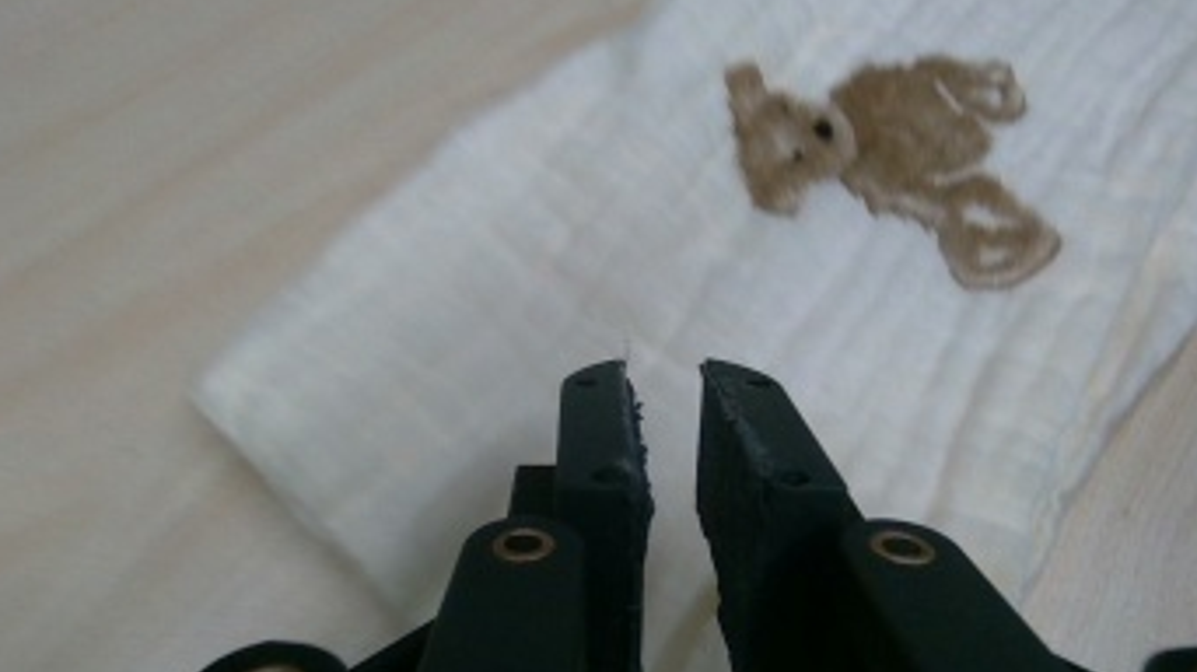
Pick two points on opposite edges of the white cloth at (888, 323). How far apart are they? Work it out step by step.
Physical size ≈ 14.5 cm
Edges: (632, 32), (1055, 513)
Size in the image = √((1055 - 632)² + (513 - 32)²) = 641 px
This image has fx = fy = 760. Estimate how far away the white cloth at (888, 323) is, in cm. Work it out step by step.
Depth = focal length × physical size / size in the image = 760 × 14.5 / 641 = 17.2 cm
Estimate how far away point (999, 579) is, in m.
0.131
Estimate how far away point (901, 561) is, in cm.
7.0
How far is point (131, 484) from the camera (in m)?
0.133
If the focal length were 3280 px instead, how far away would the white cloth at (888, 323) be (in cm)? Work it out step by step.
Depth = focal length × physical size / size in the image = 3280 × 14.5 / 641 = 74.2 cm
